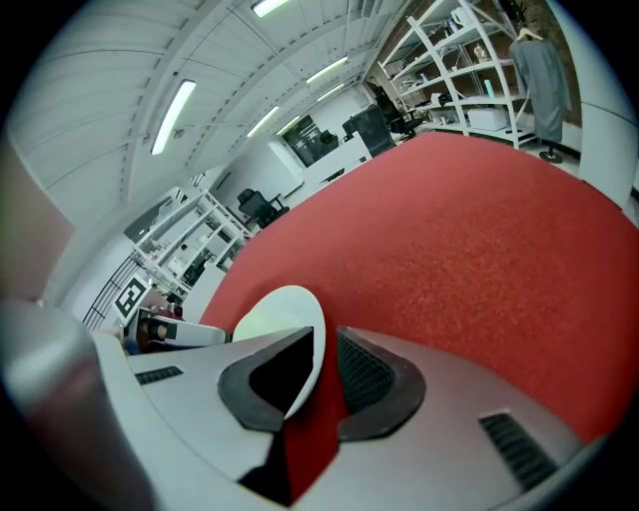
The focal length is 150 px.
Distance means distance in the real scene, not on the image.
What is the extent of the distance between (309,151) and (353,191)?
5.841 meters

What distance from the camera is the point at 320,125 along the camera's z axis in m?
4.289

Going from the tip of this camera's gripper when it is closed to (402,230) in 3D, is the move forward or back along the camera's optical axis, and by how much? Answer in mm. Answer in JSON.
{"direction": "forward", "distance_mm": 42}

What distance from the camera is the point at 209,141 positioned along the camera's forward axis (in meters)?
2.371

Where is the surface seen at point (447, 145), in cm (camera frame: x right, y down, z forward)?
(24.0, -21.4, 20.2)

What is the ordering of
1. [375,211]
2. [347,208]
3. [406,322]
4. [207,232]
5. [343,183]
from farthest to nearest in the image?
[207,232], [343,183], [347,208], [375,211], [406,322]

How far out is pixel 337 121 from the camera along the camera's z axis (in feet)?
13.807

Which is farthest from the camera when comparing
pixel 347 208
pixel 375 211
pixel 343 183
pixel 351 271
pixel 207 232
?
pixel 207 232

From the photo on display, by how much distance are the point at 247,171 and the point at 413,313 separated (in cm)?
616.1

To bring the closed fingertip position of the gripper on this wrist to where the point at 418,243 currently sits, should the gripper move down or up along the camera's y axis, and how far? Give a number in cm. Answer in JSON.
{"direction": "up", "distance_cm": 6.4}

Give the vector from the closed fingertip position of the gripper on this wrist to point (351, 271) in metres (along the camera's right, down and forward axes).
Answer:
(0.036, -0.036, 0.048)

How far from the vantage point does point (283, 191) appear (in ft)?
16.709

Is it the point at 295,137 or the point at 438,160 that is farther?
the point at 295,137

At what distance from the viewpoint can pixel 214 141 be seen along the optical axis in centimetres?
278.0

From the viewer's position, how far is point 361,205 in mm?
237

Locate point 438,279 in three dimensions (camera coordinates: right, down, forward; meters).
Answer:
(0.085, 0.018, 0.094)

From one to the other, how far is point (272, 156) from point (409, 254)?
5825mm

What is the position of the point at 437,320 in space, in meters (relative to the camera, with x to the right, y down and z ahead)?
(0.074, 0.043, 0.079)

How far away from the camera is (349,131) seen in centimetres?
139.6

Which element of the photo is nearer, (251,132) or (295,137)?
(251,132)

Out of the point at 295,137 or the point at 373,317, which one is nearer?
the point at 373,317

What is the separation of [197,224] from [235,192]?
3.262m

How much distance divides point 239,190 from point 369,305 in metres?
6.351

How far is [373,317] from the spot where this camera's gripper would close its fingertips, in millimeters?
46

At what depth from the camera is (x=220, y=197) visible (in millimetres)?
4889

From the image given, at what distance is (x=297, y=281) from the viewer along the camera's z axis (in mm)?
202

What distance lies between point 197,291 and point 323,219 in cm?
60.1
